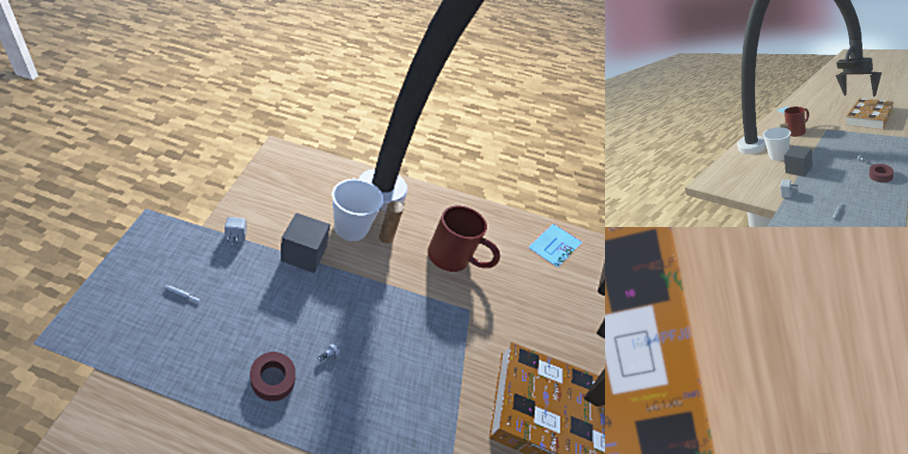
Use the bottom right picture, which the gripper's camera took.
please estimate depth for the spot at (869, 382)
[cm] 20 cm.
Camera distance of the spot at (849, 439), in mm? 198 mm.
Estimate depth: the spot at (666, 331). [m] 0.15 m.
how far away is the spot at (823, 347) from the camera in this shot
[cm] 19 cm.
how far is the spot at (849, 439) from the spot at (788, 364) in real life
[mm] 42 mm.
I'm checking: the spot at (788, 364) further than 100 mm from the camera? Yes.
